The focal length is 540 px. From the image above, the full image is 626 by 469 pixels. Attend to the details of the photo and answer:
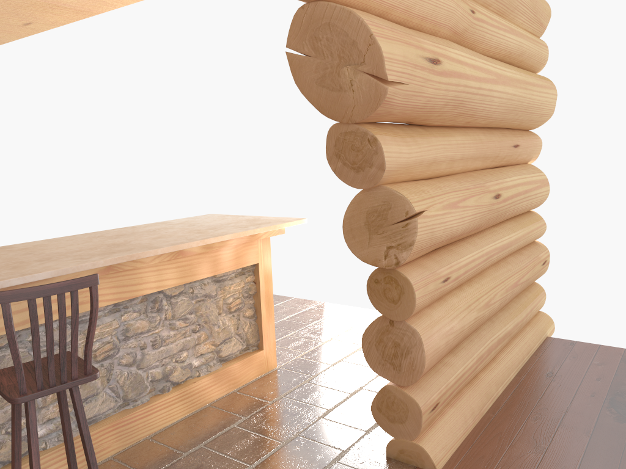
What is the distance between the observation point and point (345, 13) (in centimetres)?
233

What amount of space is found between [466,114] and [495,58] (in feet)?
3.40

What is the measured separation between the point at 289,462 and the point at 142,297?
142cm

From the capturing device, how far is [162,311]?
3.69m

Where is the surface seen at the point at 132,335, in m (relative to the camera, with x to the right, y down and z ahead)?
(-1.16, 0.65, 3.50)

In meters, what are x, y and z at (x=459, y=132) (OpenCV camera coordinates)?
(0.99, -0.69, 3.67)

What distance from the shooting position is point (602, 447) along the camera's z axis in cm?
324

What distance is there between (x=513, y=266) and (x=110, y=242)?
3146 millimetres

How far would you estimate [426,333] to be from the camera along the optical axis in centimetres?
304

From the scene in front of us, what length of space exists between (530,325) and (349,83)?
3484 mm

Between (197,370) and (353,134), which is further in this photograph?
(197,370)

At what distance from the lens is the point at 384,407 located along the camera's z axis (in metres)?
3.19

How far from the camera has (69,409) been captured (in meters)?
3.18

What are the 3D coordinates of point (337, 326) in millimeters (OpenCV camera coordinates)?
(254, 966, 5694)

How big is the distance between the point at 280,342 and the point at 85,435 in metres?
2.86

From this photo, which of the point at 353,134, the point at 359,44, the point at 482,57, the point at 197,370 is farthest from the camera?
the point at 197,370

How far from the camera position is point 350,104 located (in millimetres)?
2605

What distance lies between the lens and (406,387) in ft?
10.3

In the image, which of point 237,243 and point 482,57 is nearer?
point 482,57

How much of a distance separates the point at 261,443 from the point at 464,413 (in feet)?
4.32

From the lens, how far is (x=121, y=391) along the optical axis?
3.49 m

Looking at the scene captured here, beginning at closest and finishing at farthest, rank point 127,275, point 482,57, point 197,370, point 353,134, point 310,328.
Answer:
point 353,134 → point 127,275 → point 482,57 → point 197,370 → point 310,328

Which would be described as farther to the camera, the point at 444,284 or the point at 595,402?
the point at 595,402
